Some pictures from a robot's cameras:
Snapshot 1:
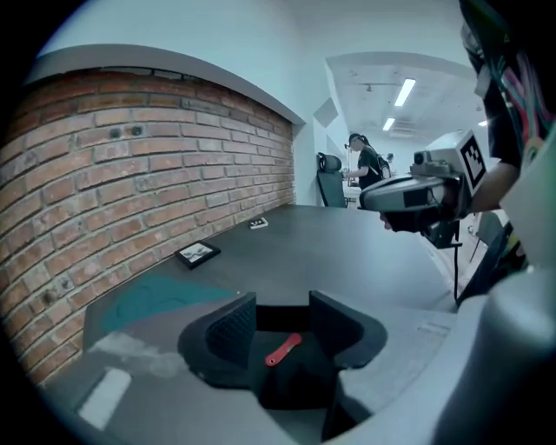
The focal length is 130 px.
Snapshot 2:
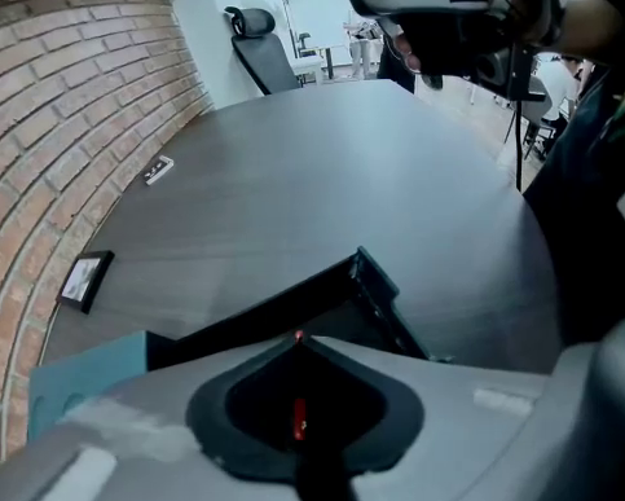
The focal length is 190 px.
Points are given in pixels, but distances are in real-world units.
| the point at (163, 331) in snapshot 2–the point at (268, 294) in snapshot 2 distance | 0.124 metres. |
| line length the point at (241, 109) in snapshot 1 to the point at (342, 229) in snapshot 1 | 0.762 metres. |
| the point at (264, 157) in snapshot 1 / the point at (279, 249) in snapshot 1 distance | 0.611 metres. |
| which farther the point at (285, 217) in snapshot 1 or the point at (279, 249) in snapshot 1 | The point at (285, 217) in snapshot 1. |
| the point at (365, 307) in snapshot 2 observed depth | 0.160 metres. |
